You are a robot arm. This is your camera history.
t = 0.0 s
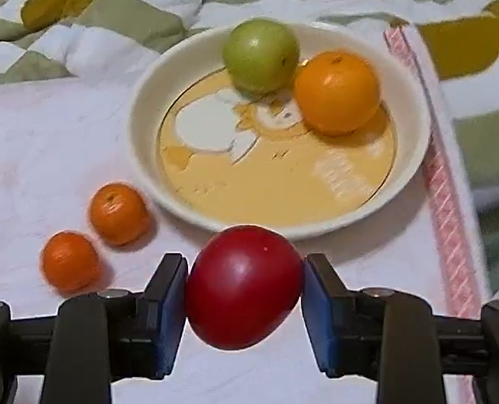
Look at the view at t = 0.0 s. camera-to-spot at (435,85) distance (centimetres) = 42.4
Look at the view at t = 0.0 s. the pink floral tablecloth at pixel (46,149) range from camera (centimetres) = 40.7
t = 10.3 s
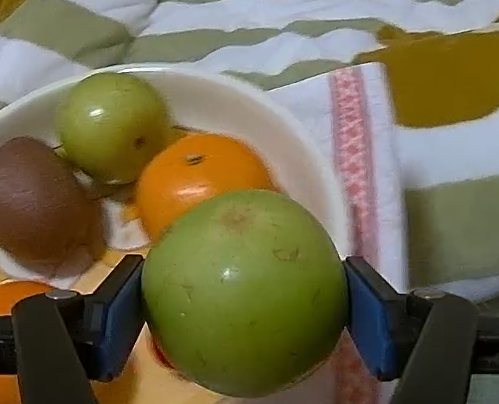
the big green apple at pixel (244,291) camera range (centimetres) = 11.4
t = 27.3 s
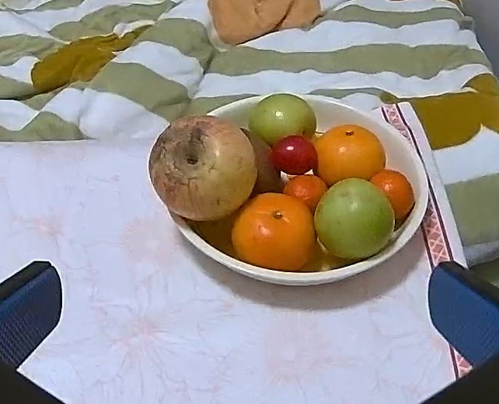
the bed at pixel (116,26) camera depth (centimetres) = 99.3
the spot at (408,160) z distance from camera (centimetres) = 45.0
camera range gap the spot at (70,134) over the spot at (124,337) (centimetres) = 36.9
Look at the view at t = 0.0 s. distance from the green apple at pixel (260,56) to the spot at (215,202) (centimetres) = 10.8
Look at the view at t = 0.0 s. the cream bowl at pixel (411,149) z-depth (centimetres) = 35.7
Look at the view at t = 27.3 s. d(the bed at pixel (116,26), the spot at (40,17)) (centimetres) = 17.8
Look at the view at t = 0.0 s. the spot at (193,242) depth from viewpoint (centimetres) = 35.3
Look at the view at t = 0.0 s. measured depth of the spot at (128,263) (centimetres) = 34.6
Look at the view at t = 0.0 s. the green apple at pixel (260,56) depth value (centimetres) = 39.1
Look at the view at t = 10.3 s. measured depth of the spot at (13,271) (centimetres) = 25.9
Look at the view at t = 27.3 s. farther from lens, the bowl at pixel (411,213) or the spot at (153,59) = spot at (153,59)
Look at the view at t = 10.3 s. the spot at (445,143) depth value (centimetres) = 40.9
